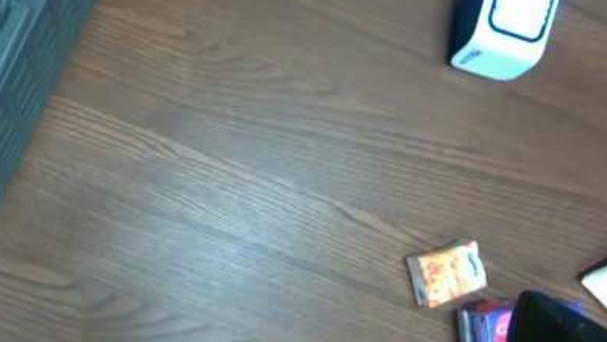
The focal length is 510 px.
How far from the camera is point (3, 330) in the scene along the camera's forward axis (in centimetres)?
43.2

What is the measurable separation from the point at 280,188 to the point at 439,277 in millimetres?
188

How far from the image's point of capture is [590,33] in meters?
0.730

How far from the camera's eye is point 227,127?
53.6cm

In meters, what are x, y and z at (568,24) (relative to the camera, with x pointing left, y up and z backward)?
(-0.353, 0.198, -0.720)

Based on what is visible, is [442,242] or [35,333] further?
[442,242]

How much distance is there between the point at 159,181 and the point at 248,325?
6.61 inches

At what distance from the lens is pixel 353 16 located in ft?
2.009

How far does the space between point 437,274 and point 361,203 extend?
0.344ft

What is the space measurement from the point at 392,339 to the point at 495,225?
184 millimetres

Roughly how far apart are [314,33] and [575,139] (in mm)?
361

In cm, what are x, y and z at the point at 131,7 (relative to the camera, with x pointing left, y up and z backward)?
(18.6, 17.8, -52.2)

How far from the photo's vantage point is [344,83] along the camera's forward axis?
0.592 m

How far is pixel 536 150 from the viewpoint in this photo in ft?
2.177

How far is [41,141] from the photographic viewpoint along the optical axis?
1.537 ft

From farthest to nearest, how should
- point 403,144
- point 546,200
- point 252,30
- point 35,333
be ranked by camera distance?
1. point 546,200
2. point 403,144
3. point 252,30
4. point 35,333

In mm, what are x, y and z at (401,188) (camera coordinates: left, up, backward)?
(-108, -18, -593)

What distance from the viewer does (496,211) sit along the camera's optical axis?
0.629 metres

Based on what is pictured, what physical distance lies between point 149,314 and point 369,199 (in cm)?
26.2

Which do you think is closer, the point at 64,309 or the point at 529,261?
the point at 64,309

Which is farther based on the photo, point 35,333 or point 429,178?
point 429,178

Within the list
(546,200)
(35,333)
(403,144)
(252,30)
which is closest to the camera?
(35,333)

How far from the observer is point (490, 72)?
644mm
